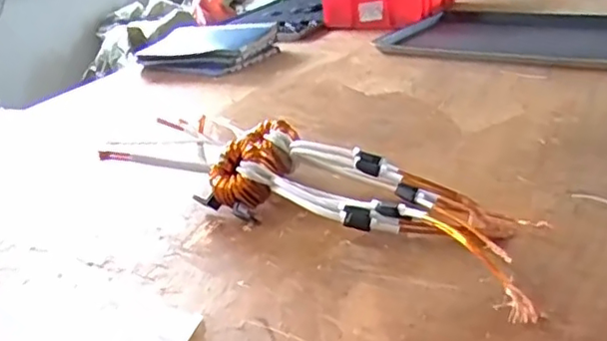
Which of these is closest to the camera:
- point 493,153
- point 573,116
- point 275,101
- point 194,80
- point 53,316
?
point 53,316

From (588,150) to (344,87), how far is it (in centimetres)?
50.8

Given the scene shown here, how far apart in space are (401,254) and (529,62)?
66.9 centimetres

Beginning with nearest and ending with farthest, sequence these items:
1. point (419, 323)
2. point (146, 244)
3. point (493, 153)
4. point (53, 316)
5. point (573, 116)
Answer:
point (419, 323), point (53, 316), point (146, 244), point (493, 153), point (573, 116)

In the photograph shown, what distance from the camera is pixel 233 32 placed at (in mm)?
1591

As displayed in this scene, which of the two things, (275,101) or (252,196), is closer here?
(252,196)

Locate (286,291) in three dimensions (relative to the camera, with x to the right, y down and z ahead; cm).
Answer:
(-1.8, 12.6, 64.1)

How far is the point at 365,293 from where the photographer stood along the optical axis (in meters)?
0.619

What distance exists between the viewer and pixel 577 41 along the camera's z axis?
4.651ft

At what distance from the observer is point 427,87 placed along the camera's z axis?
1148 mm

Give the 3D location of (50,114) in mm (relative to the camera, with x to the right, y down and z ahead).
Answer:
(-612, -136, 1490)

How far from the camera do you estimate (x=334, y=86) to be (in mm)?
1233

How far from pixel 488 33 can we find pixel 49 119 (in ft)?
3.447

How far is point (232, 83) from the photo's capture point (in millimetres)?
1387

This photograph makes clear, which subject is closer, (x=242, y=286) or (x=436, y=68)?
(x=242, y=286)

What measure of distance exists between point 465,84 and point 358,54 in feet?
1.100

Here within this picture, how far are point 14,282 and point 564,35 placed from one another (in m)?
1.252

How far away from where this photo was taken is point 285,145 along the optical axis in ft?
2.740

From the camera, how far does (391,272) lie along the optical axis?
0.649 m

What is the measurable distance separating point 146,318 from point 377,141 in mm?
491

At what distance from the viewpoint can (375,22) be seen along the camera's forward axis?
160.3 centimetres

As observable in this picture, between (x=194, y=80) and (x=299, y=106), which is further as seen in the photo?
(x=194, y=80)

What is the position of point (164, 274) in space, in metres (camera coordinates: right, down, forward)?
(-0.157, 0.118, 0.696)
